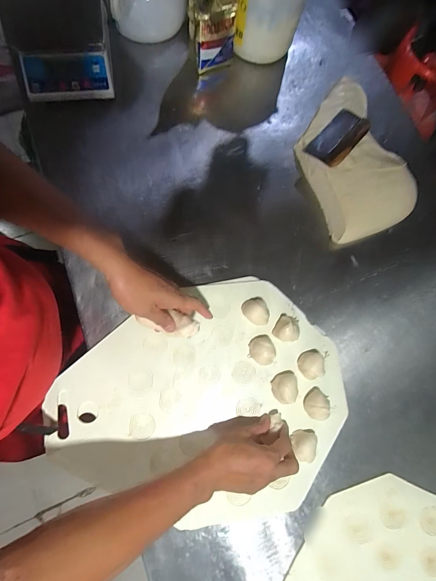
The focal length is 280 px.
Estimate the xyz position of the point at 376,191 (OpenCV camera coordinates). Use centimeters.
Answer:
(32.4, -20.2, 58.3)

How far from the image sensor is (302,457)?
469mm

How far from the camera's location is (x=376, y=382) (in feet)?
1.785

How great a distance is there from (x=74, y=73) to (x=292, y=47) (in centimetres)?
51.8

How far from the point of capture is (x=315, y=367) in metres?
0.505

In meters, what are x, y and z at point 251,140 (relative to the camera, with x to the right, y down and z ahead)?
(0.079, -0.349, 0.662)

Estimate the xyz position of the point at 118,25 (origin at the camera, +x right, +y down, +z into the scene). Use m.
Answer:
(-0.240, -0.636, 0.682)

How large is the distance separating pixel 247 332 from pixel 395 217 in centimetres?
40.6

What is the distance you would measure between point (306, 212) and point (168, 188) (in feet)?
1.007

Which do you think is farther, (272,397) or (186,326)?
(272,397)

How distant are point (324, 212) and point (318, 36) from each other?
0.543m

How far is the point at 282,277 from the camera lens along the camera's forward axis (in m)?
0.587

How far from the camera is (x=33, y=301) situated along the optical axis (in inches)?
13.86

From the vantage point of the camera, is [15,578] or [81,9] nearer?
[15,578]

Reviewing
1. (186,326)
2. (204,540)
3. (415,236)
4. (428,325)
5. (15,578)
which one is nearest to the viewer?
(15,578)

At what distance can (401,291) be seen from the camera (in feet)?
1.907

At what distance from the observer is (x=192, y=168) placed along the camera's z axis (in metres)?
0.637

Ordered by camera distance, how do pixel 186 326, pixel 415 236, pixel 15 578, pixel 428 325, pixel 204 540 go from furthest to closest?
1. pixel 415 236
2. pixel 428 325
3. pixel 204 540
4. pixel 186 326
5. pixel 15 578

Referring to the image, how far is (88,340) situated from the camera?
52.7 cm

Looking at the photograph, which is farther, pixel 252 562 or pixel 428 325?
pixel 428 325

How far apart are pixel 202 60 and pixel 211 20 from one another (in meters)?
0.077

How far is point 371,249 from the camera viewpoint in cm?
60.7

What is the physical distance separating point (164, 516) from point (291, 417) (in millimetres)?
260
